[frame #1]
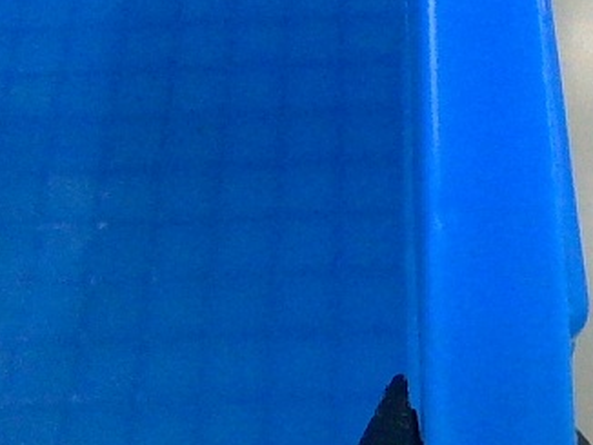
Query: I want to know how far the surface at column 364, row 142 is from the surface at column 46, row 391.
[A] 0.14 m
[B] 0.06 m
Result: [A] 0.14 m
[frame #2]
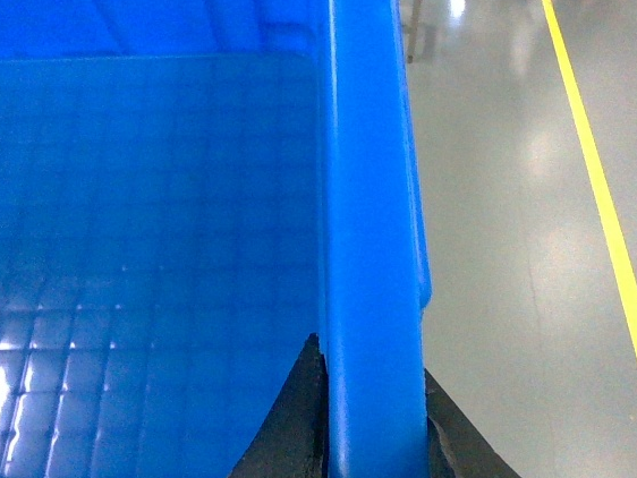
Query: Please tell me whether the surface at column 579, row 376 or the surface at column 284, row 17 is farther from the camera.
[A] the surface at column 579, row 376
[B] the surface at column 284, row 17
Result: [A] the surface at column 579, row 376
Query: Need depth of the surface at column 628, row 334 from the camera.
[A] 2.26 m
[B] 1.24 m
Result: [B] 1.24 m
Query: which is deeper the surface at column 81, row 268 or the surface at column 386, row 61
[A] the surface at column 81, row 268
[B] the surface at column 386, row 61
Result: [A] the surface at column 81, row 268
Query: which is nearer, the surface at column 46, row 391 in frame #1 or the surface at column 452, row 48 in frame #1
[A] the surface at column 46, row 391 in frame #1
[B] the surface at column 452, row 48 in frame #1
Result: [B] the surface at column 452, row 48 in frame #1
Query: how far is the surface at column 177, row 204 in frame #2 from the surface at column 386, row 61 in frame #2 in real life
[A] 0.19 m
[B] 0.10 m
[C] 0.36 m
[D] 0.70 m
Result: [A] 0.19 m
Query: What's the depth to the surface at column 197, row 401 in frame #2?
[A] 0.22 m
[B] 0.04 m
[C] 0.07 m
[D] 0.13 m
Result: [A] 0.22 m
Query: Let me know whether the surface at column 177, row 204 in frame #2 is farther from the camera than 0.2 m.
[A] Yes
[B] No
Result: [A] Yes
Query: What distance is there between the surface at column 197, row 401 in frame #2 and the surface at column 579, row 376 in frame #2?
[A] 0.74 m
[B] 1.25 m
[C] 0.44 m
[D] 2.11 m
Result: [B] 1.25 m
